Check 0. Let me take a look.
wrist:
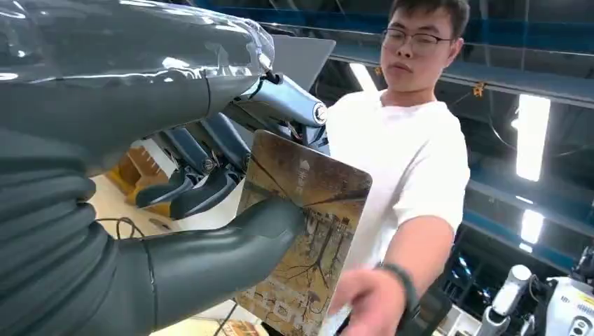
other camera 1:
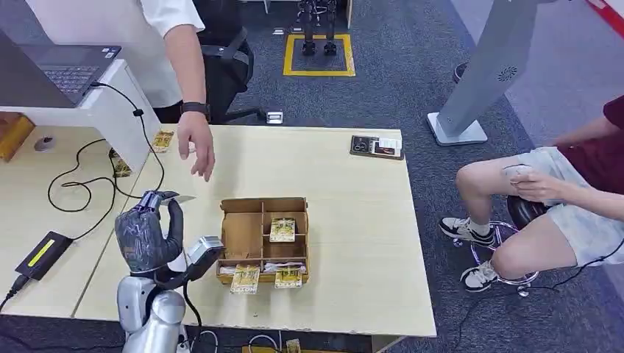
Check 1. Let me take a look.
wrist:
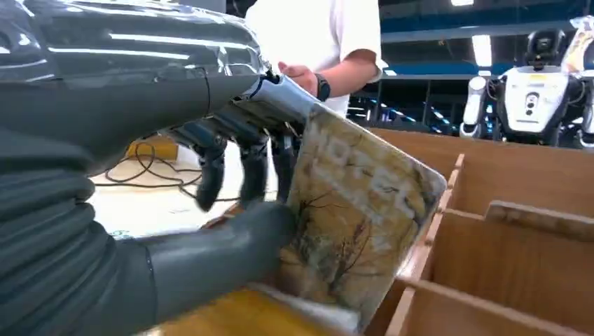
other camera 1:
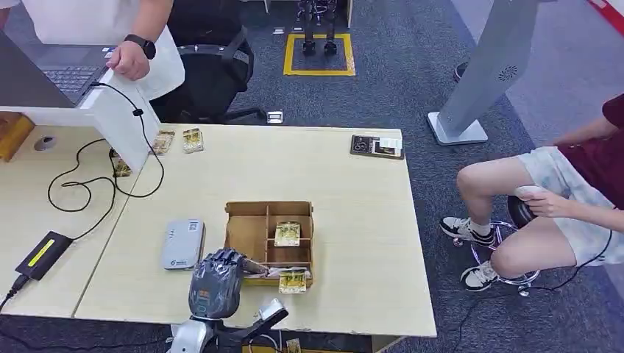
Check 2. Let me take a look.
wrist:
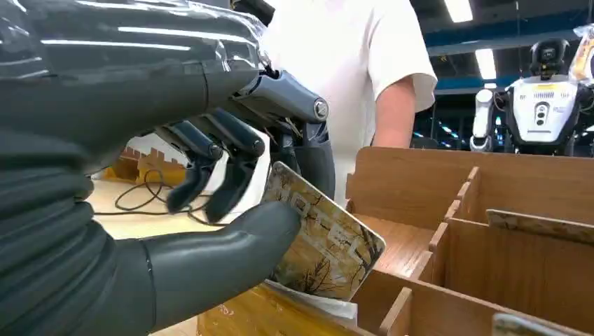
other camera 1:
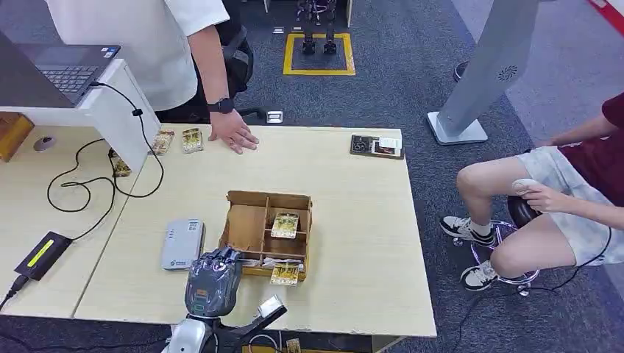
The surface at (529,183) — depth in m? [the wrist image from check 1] about 0.20 m
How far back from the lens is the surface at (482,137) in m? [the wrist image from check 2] about 1.83 m
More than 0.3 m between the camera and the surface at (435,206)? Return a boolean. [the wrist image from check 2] false
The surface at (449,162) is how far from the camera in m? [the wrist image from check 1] about 0.23 m
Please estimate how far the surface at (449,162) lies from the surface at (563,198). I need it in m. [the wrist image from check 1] about 0.07 m
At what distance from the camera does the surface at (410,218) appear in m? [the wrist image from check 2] about 0.24 m
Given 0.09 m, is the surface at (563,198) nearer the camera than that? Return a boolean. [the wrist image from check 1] false
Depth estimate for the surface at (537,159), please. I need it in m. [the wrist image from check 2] about 0.19 m
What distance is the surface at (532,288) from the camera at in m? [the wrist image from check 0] about 1.59 m
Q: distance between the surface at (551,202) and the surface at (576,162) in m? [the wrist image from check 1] about 0.03 m
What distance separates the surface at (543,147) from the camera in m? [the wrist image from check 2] about 1.63 m
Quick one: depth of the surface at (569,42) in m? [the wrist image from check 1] about 1.66 m
